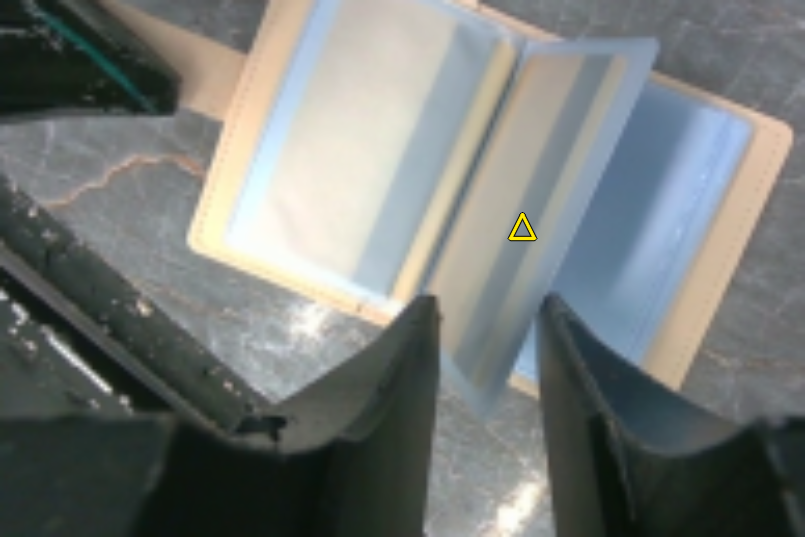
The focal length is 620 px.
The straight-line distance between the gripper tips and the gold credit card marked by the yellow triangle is 2 centimetres.
